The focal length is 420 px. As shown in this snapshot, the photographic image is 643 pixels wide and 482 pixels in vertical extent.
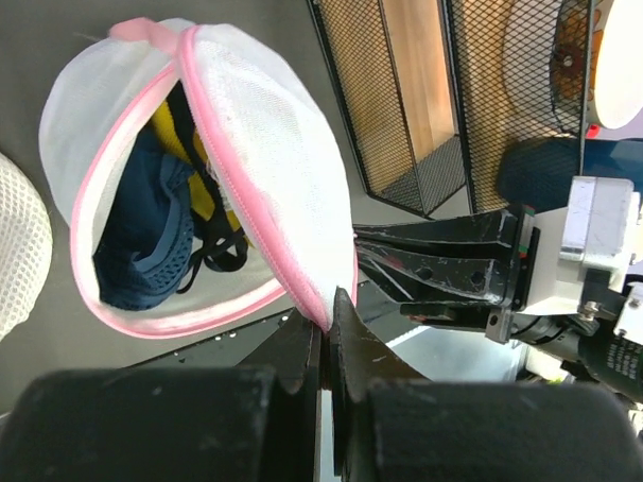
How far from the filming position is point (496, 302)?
0.220 meters

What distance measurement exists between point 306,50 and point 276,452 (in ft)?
1.329

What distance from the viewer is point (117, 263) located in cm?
19.1

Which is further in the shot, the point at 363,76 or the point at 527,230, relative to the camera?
the point at 363,76

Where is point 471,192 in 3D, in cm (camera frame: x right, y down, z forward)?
(13.0, -4.2, 35.8)

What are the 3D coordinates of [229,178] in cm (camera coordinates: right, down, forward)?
(-2.5, -1.7, 11.5)

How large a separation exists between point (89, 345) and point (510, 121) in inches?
15.83

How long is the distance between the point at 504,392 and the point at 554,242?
0.213 metres

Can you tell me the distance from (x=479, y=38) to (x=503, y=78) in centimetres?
4.3

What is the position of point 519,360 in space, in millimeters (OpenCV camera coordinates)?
(473, 286, 979)

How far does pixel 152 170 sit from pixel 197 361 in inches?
11.58

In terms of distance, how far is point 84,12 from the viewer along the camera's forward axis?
0.930ft

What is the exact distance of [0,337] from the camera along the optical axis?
0.281 m

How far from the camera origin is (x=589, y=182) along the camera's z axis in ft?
0.590

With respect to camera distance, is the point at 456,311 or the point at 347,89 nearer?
the point at 456,311

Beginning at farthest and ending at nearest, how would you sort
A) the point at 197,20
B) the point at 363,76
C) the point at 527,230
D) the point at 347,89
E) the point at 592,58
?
the point at 347,89 → the point at 363,76 → the point at 197,20 → the point at 592,58 → the point at 527,230

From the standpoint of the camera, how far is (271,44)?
37.2cm

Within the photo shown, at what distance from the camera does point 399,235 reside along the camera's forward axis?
262mm

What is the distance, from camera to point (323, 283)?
4.77 inches

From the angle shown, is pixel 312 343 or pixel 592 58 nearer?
pixel 312 343

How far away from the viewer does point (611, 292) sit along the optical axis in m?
0.177

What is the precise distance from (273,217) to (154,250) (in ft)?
0.322

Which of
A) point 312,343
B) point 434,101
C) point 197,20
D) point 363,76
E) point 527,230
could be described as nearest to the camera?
point 312,343
